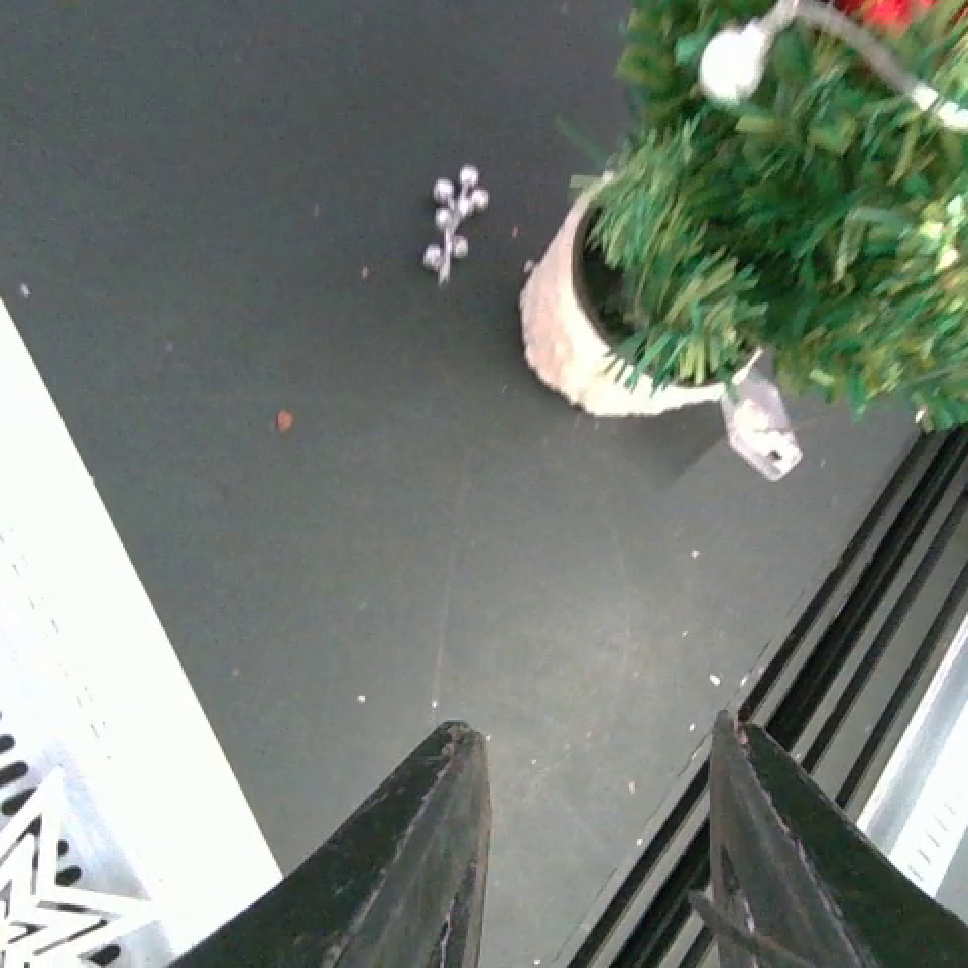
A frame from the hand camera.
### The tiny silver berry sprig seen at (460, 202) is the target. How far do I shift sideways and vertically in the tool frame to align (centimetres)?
left: 6.9; up: 3.4

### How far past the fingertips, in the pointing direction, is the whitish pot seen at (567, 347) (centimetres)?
24.7

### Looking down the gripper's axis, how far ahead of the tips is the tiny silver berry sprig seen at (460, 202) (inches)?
12.2

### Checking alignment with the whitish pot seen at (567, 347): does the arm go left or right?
left

